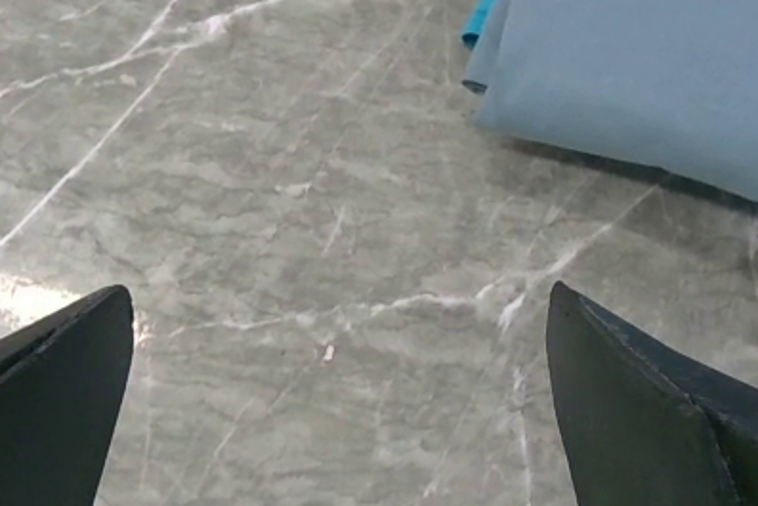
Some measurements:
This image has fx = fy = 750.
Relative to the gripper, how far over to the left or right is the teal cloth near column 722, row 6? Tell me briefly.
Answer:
About 165 millimetres to the right, I think.
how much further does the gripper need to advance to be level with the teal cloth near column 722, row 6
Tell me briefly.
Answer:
205 millimetres along the approach axis.
